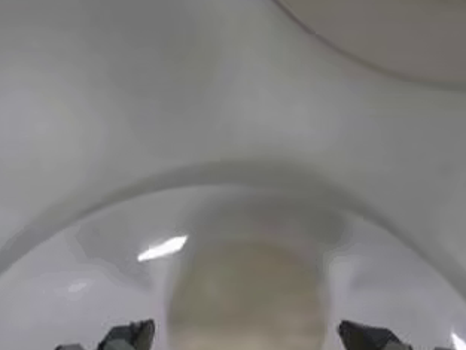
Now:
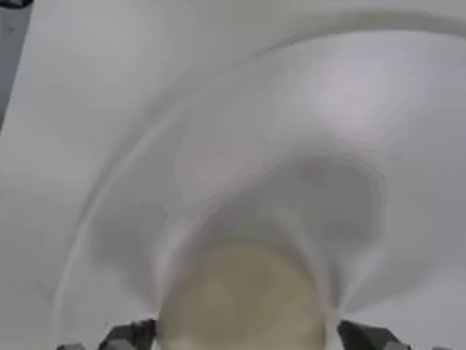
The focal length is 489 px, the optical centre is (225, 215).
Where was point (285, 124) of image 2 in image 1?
[113, 276]
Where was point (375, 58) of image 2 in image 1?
[189, 208]
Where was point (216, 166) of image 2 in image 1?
[49, 324]
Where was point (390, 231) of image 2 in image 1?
out of view
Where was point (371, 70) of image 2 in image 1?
[187, 219]
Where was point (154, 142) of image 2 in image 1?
out of view
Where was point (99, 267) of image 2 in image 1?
out of view
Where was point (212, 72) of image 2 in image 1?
[45, 229]
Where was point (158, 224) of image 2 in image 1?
out of view
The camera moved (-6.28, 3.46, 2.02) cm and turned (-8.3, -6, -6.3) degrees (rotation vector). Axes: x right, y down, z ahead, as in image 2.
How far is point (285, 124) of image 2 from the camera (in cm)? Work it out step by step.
Same point in image 1: (113, 276)
Lens distortion: small
Corrected for the turn = (113, 276) rotated by (8.3, 6, 6.3) degrees = (164, 195)
Disparity in x = 164 - 285 = -121 px
Pixels from centre = 164 - 225 = -61 px
Depth = (focal length * move right - pixels from centre * move ahead) / disparity = (489 * (-6.28) - (-61) * 2.02) / (-121) = (-3070.92 - (-123.22)) / (-121) = -2947.7 / (-121) = 24.4 cm
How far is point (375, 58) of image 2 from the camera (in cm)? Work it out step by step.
Same point in image 1: (189, 208)
Lens distortion: small
Corrected for the turn = (189, 208) rotated by (8.3, 6, 6.3) degrees = (245, 136)
Disparity in x = 245 - 375 = -130 px
Pixels from centre = 245 - 225 = 20 px
Depth = (focal length * move right - pixels from centre * move ahead) / disparity = (489 * (-6.28) - 20 * 2.02) / (-130) = (-3070.92 - 40.4) / (-130) = -3111.32 / (-130) = 23.9 cm
